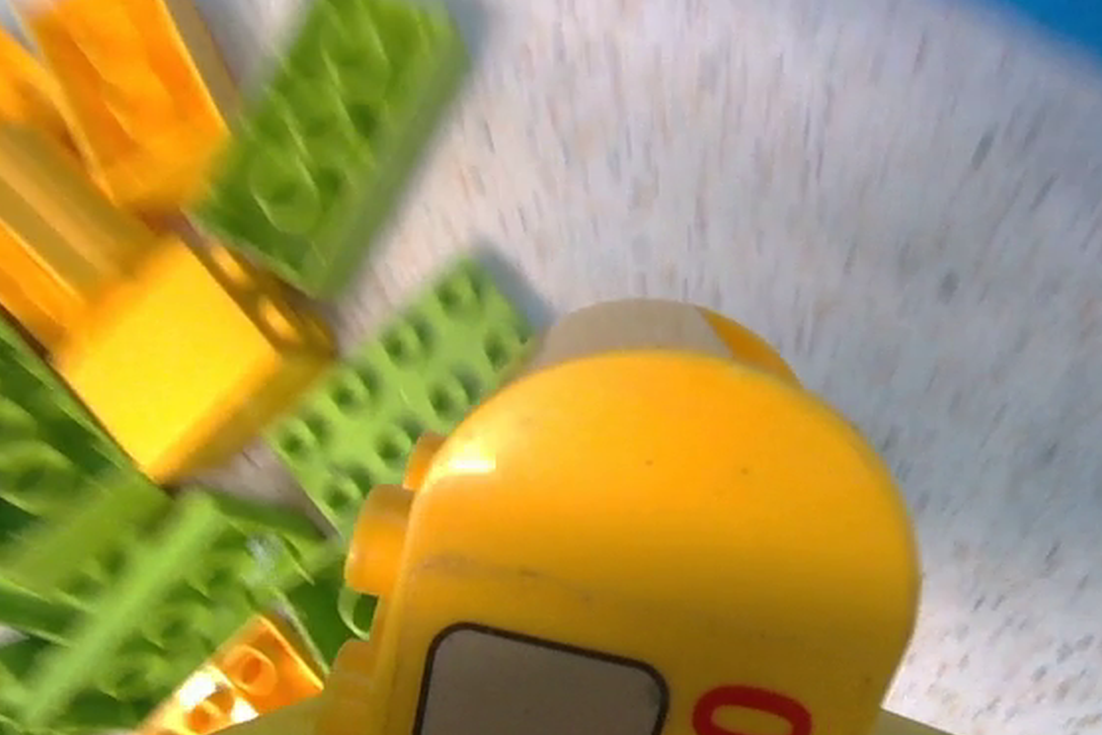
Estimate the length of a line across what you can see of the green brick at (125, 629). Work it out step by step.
Real size ≈ 6.6 cm
Edge pixels: (24, 716), (270, 508)
Apparent size = √((270 − 24)² + (716 − 508)²) = 322 px
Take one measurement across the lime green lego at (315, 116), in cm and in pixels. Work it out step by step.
Real size ≈ 3.3 cm
Edge pixels: (265, 89), (408, 168)
Apparent size = √((408 − 265)² + (168 − 89)²) = 163 px
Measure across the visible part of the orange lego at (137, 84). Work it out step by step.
Real size ≈ 3.6 cm
Edge pixels: (68, 119), (215, 46)
Apparent size = √((215 − 68)² + (119 − 46)²) = 164 px
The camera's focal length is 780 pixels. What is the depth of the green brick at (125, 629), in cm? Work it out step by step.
Distance from the camera = focal length × real size / apparent size = 780 × 6.6 / 322 = 16.0 cm
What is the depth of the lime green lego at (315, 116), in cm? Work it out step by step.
Distance from the camera = focal length × real size / apparent size = 780 × 3.3 / 163 = 15.8 cm
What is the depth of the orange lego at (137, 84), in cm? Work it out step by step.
Distance from the camera = focal length × real size / apparent size = 780 × 3.6 / 164 = 17.1 cm
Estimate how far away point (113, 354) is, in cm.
15.7
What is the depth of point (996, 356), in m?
0.167
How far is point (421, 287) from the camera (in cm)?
18.2
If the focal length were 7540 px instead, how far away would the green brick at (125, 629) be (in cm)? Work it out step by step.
Distance from the camera = focal length × real size / apparent size = 7540 × 6.6 / 322 = 154.5 cm
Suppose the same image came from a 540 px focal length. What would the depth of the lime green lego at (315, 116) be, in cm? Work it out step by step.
Distance from the camera = focal length × real size / apparent size = 540 × 3.3 / 163 = 10.9 cm
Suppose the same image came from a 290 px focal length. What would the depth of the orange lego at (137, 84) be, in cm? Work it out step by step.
Distance from the camera = focal length × real size / apparent size = 290 × 3.6 / 164 = 6.4 cm
